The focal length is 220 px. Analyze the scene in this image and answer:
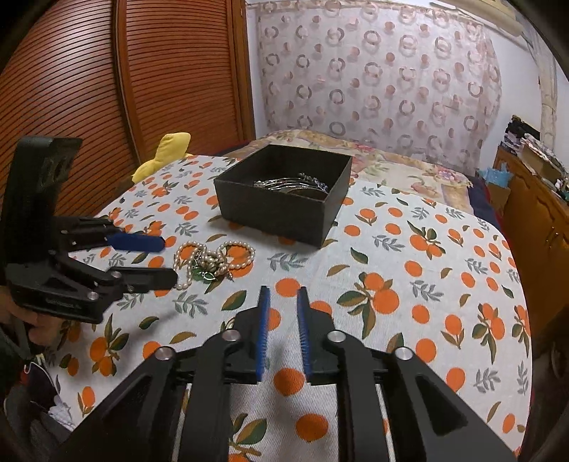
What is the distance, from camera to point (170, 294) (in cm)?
18.6

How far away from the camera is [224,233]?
24.8 centimetres

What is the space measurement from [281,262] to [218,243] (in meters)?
0.076

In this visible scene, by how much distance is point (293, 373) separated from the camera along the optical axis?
0.438ft

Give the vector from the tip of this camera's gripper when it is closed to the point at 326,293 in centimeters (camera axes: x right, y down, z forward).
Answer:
(3.7, 1.0, 5.4)

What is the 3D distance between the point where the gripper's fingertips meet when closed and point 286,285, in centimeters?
6.3

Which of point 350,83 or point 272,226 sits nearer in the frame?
point 272,226

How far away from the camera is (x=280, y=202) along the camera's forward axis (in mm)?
207

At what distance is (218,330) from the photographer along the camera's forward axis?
6.31 inches

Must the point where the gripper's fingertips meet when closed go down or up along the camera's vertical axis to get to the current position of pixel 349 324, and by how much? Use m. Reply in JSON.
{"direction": "down", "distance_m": 0.031}

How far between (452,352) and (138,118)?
1.071m

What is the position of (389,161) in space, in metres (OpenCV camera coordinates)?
(0.603, -0.442, 1.081)

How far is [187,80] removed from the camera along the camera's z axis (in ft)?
2.538

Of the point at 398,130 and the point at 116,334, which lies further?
the point at 398,130

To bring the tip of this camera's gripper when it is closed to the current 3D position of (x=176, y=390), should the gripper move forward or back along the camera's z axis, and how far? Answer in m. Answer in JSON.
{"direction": "back", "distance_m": 0.071}

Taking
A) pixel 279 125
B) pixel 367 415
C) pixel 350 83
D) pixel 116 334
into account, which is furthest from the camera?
pixel 279 125

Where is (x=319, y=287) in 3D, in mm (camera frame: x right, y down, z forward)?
(32, 42, 188)

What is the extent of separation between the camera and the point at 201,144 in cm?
103.2

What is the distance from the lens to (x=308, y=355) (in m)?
0.073

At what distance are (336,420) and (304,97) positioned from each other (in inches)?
88.88

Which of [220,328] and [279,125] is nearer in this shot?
[220,328]

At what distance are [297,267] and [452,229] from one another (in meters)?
0.225

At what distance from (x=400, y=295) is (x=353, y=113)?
2021 mm

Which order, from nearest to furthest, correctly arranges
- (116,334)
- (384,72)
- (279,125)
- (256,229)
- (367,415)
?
(367,415) → (116,334) → (256,229) → (384,72) → (279,125)

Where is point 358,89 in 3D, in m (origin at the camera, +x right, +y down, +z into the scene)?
(0.665, -1.335, 1.525)

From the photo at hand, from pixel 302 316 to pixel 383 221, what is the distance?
20.0 centimetres

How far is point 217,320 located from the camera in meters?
0.167
